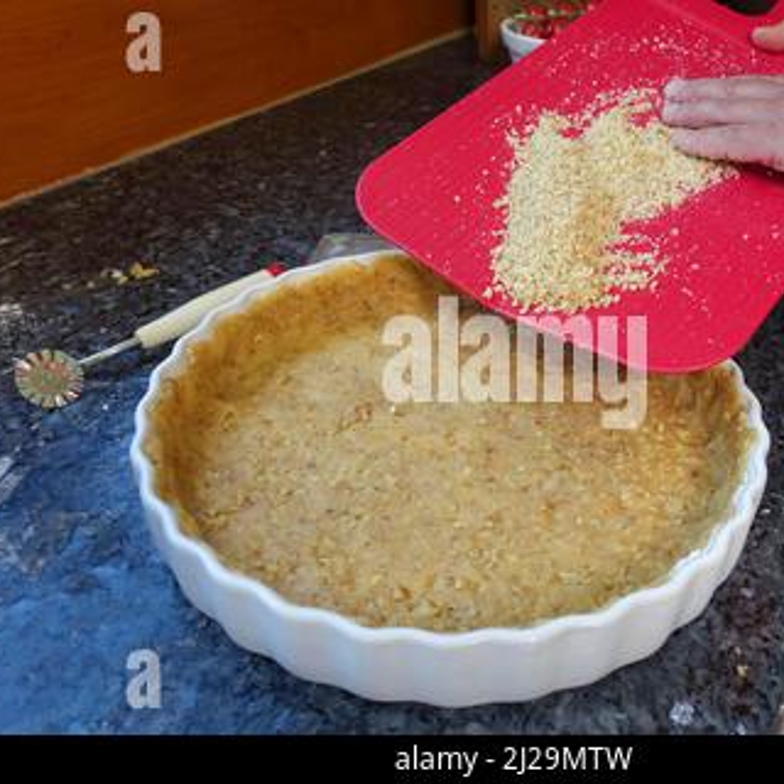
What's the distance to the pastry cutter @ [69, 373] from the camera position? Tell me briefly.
Around 63 cm.
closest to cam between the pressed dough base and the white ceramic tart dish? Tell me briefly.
The white ceramic tart dish is closest.
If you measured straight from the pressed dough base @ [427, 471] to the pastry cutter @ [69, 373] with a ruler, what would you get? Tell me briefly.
Somewhere around 21 cm.
